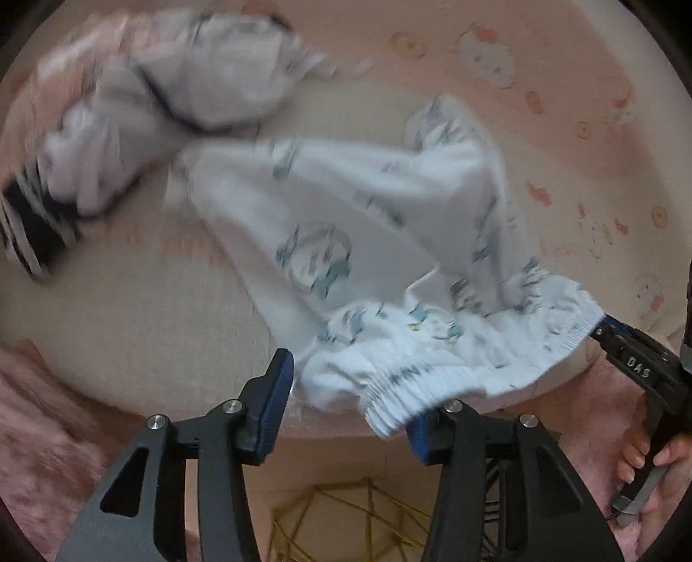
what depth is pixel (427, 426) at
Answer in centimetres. 7.0 centimetres
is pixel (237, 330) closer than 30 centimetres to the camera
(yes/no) Yes
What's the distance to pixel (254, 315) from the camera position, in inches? 6.1 inches
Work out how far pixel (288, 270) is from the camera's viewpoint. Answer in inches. 6.1 inches
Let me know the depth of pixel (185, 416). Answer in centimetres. 12.4 centimetres
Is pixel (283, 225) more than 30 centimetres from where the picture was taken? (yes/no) No
